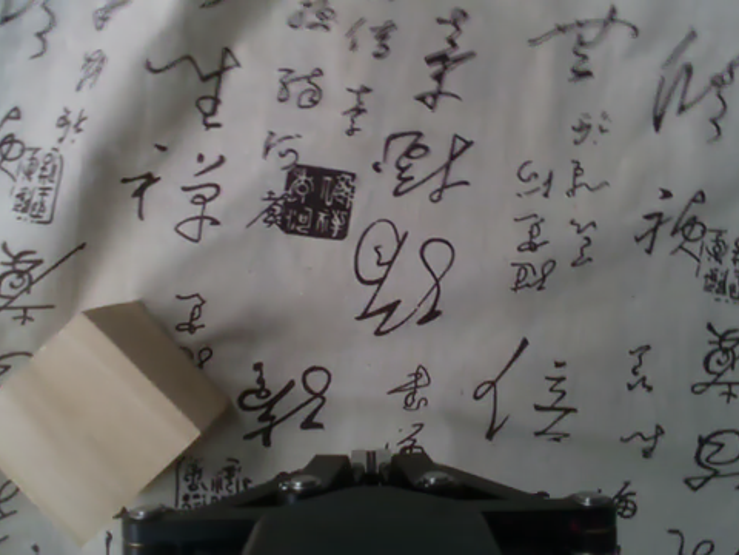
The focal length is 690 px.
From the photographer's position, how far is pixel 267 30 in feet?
0.980

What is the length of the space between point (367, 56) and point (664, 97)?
131 millimetres

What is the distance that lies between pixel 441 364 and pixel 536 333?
0.145 ft

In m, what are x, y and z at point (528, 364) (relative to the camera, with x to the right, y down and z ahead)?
(0.070, 0.038, 0.304)

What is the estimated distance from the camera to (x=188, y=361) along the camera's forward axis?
0.296m

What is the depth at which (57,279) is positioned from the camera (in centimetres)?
29.7

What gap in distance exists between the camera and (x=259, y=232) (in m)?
0.301

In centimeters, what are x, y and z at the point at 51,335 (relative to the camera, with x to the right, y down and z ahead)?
(-13.4, 2.4, 29.7)

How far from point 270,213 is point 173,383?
8.3 cm

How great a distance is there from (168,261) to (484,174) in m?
0.141

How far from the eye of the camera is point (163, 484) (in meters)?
0.301

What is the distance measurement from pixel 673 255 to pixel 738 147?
55mm

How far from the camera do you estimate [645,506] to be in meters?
0.308

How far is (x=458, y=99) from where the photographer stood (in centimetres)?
30.2

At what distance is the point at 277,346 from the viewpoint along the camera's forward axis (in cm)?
30.1

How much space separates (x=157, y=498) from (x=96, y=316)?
0.310 ft

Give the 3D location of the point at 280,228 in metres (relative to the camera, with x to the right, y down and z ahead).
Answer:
(-0.038, -0.021, 0.301)

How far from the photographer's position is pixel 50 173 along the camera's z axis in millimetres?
295
